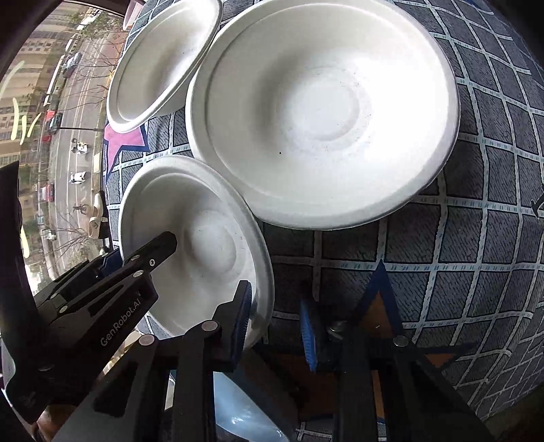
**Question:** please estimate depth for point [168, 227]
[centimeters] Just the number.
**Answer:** 15.6

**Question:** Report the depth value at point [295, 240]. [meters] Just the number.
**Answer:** 0.149

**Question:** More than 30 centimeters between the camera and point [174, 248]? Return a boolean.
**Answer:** False

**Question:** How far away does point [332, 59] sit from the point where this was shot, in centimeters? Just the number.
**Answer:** 10.4

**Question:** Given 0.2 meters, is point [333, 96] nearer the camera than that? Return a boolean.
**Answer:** True

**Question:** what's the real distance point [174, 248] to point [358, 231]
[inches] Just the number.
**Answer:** 5.4

